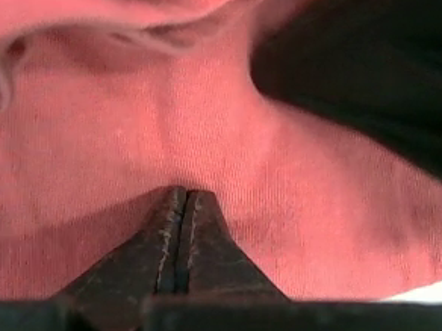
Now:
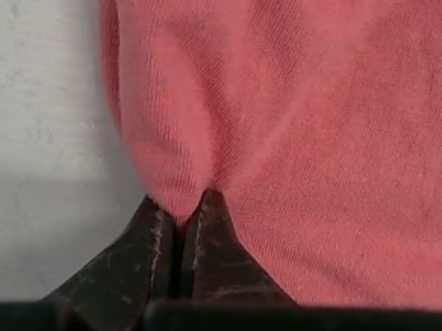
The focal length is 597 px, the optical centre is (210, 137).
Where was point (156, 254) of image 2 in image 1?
on the gripper
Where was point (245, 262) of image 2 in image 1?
on the gripper
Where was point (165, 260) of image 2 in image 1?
on the gripper
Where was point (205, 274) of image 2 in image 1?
on the gripper
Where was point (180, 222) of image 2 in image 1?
on the gripper
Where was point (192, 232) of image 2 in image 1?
on the gripper
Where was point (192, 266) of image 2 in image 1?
on the gripper
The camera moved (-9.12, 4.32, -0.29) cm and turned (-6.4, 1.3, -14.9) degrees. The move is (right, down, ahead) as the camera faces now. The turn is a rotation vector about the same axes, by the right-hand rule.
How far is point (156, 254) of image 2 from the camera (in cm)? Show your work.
In image 1: it moves with the camera, so can't triangulate
Estimated depth ≈ 9.9 cm
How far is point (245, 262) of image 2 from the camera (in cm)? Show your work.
In image 1: it moves with the camera, so can't triangulate
Estimated depth ≈ 9.7 cm
